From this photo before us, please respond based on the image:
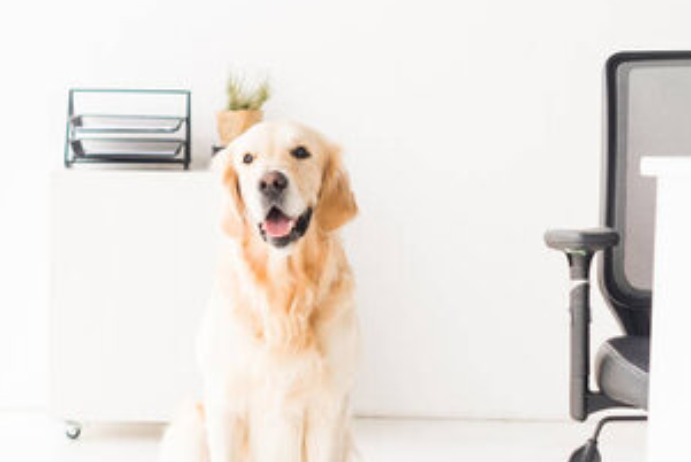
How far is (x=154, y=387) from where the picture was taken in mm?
3100

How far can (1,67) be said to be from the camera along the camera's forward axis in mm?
3387

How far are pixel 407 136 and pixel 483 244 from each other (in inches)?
14.8

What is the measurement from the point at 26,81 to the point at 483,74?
128 centimetres

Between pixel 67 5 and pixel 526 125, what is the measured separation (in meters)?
1.33

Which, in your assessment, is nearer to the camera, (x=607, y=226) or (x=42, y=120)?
(x=607, y=226)

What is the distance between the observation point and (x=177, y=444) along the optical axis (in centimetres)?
241

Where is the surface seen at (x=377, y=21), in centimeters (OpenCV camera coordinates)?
(9, -58, 349)

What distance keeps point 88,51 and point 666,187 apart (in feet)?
7.69

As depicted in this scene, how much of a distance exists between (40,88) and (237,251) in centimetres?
135

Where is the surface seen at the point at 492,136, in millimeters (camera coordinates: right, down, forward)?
(411, -265, 3546)

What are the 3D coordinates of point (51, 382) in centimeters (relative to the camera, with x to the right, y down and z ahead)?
(-75, 39, 308)

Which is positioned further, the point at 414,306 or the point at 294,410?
the point at 414,306

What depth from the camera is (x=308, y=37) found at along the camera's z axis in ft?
11.4

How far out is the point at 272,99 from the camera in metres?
3.46

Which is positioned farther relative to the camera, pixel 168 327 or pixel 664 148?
pixel 168 327

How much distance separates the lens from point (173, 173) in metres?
3.08

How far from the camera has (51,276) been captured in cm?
306

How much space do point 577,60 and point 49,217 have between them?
155cm

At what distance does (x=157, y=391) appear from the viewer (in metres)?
3.10

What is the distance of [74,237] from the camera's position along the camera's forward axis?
306 centimetres
